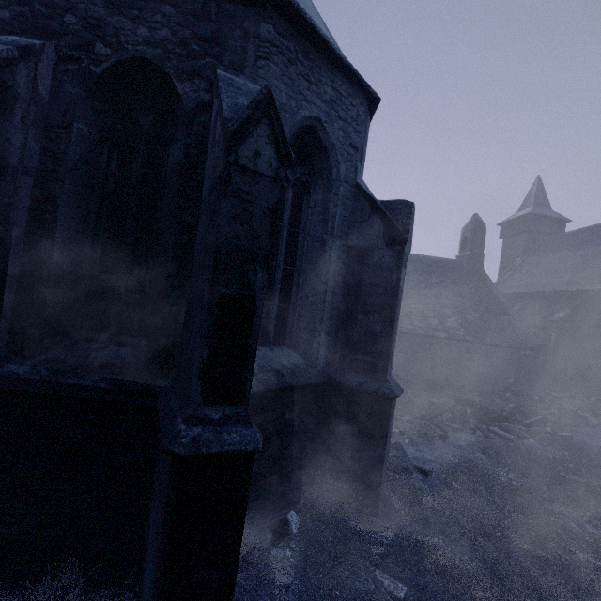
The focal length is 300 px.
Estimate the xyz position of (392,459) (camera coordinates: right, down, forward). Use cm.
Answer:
(200, 347, 656)

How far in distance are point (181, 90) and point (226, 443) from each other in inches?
165

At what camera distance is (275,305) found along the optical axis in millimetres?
4992

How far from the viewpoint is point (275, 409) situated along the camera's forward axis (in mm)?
4285

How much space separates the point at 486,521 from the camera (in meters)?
5.12

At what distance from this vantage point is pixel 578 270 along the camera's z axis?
2192 centimetres

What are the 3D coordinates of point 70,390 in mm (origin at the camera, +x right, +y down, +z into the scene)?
(-2462, 962, 3223)

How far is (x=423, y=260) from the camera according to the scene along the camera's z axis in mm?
24500

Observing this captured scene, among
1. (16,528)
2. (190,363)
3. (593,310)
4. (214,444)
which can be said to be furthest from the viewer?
(593,310)

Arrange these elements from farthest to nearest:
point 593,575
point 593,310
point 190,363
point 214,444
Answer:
point 593,310 > point 593,575 > point 190,363 > point 214,444

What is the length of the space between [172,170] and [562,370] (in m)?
26.8

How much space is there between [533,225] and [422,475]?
32.0m

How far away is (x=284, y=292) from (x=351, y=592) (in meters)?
3.99

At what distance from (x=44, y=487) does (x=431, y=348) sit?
61.3ft

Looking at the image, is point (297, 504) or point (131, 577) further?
point (297, 504)

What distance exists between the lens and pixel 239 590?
3.30m

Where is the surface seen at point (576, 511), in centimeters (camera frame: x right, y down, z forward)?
(551, 421, 600)

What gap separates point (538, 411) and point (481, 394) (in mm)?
2138

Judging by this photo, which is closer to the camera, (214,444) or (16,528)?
(214,444)

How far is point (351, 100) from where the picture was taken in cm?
514

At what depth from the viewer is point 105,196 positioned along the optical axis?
13.2ft

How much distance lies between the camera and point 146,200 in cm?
404

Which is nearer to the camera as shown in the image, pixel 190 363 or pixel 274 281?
pixel 190 363
